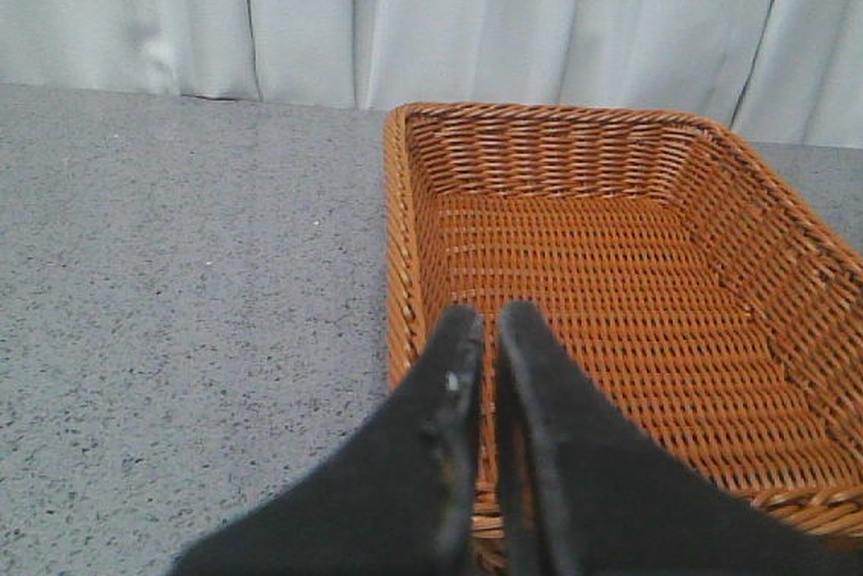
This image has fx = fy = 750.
How far are the fingers' ends from the brown basket near column 711, row 305? Roughly is fine.
Answer: 342 millimetres
